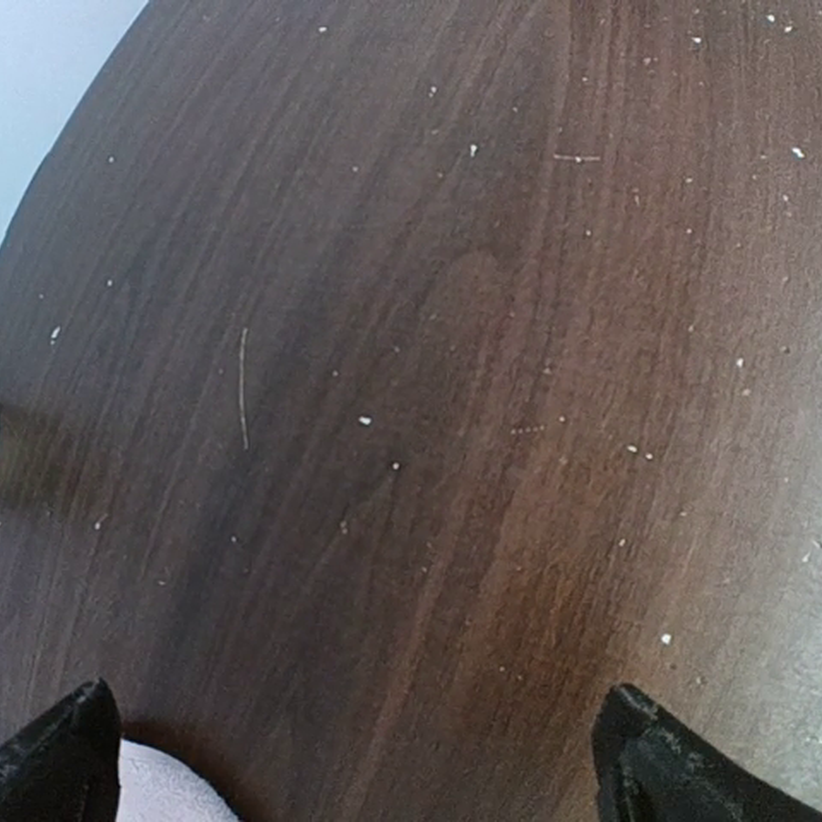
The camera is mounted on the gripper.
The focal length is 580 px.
How much should the hand move up or down, in its own frame, to line up with the pink towel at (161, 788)? Don't use digits. down: twelve centimetres
Tell me which way, left or right, the TCP should go for the pink towel. left
What distance along the pointing axis separates the jaws from the pink towel? Don't use digits. five centimetres
